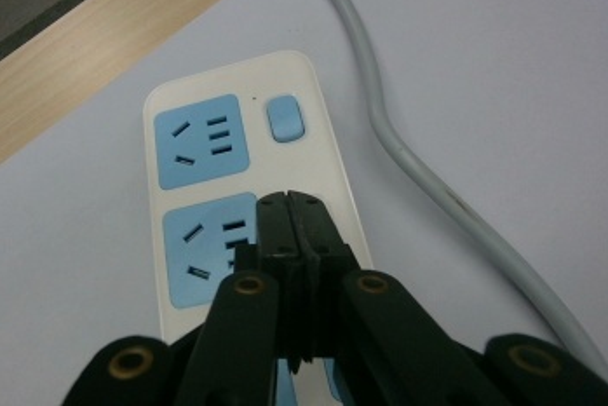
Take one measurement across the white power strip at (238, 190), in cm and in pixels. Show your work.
Physical size ≈ 6.9 cm
Endpoints: (152, 217), (340, 160)
Size in the image = sqrt((340 - 152)^2 + (217 - 160)^2) = 196 px
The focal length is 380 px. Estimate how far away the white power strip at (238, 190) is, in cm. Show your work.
Depth = focal length * physical size / size in the image = 380 * 6.9 / 196 = 13.4 cm
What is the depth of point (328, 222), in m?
0.089
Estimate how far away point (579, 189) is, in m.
0.141
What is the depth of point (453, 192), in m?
0.137
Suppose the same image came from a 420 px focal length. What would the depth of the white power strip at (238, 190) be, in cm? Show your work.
Depth = focal length * physical size / size in the image = 420 * 6.9 / 196 = 14.8 cm
